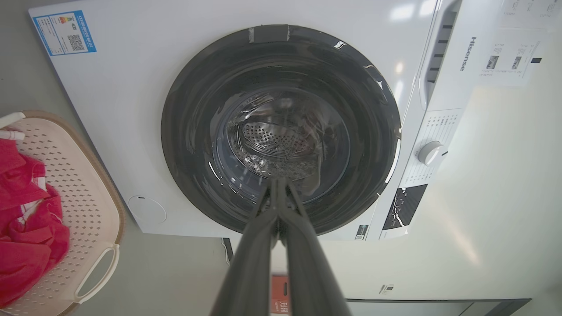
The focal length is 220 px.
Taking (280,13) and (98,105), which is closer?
(280,13)

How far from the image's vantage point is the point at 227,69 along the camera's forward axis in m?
0.386

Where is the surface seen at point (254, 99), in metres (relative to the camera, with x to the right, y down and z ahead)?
(-0.056, -0.142, 0.458)

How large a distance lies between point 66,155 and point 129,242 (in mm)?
415

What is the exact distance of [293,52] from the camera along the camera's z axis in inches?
14.49

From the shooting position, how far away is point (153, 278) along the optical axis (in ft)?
2.586

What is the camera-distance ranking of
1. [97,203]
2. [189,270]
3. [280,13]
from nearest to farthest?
[280,13] < [97,203] < [189,270]

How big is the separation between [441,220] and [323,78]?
0.937 m

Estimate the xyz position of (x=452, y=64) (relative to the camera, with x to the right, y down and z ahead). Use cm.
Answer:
(33.4, -19.9, 40.6)

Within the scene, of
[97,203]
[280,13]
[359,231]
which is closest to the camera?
[280,13]

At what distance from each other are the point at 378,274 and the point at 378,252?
9.21 inches

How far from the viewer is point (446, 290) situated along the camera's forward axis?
1317mm

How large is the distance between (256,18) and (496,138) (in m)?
0.899

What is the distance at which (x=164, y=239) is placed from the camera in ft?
2.856

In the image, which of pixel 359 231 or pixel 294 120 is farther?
pixel 359 231

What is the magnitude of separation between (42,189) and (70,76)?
23.5 cm

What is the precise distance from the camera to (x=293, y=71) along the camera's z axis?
393 mm

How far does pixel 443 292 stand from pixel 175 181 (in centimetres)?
171.8

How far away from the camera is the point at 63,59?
40.6 cm

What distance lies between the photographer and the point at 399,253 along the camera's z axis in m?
1.104

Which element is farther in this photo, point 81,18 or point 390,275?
point 390,275

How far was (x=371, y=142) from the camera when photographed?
459 millimetres

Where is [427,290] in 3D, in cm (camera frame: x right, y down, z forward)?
(93.5, 79.1, 132.5)
